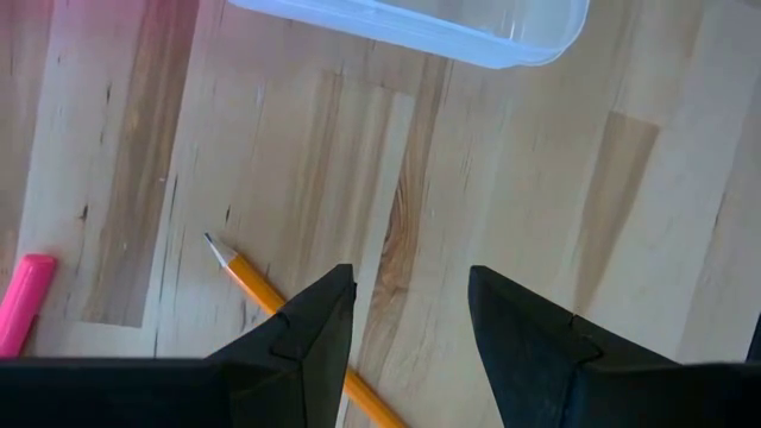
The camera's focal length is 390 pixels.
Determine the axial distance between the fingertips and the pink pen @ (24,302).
1.9cm

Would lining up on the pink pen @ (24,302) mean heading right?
no

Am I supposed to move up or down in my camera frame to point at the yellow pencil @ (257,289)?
down

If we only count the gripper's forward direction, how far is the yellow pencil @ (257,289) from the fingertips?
3.7cm

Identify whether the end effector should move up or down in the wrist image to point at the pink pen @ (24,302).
down

